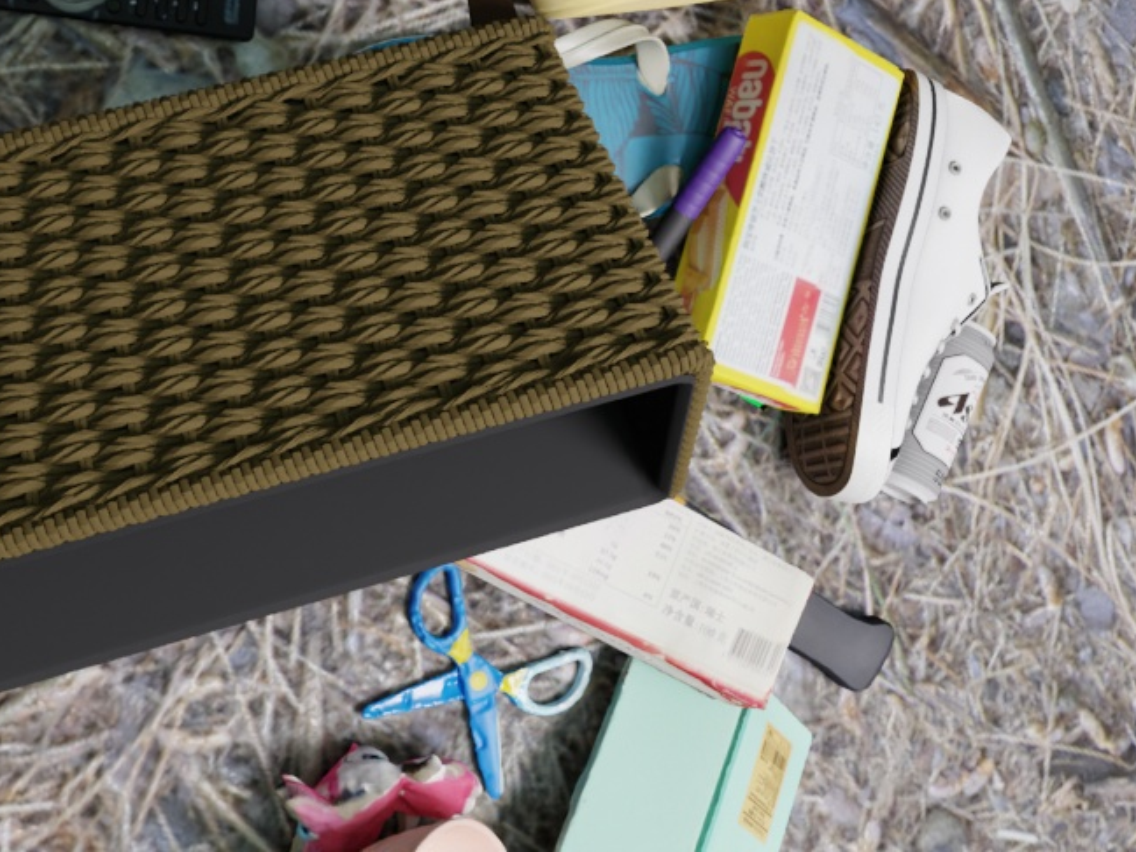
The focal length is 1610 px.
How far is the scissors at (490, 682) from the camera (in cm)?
82.2
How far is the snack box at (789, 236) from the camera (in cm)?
86.8
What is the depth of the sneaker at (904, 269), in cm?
91.1
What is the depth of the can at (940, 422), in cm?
93.9
